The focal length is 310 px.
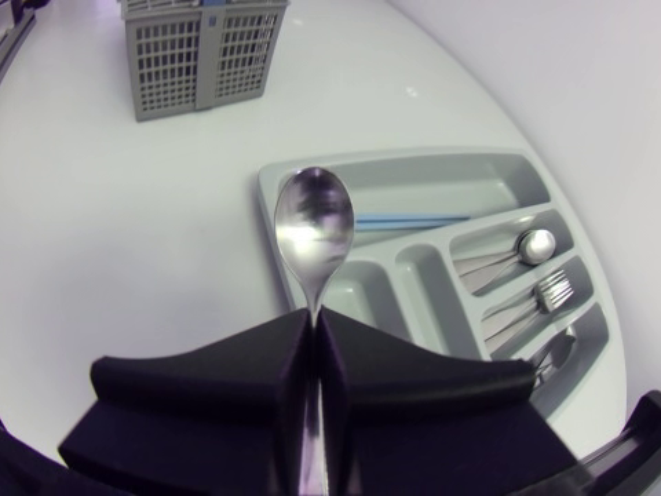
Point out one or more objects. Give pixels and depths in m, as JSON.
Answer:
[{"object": "spoon", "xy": [313, 228], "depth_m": 0.107}, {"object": "organizer", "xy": [386, 164], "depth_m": 0.269}]

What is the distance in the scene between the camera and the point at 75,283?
173 millimetres

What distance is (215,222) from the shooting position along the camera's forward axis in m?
0.23

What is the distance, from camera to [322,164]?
24.4 cm

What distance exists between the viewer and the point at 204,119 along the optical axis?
0.28m

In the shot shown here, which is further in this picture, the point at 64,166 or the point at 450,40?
the point at 450,40

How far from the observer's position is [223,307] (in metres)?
0.21

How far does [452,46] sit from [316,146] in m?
0.56

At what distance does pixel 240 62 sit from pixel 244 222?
15.7cm

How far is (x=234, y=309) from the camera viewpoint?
0.21 m

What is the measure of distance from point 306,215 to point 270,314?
0.424ft

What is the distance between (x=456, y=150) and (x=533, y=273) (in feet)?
0.52

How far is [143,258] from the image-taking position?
7.93 inches

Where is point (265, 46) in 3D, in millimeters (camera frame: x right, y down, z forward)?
(-62, -194, 252)

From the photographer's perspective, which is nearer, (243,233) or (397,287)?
(397,287)

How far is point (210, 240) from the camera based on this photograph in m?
0.23

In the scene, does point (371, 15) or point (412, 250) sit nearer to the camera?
point (412, 250)

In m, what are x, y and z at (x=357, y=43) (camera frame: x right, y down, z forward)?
(0.050, -0.351, 0.456)
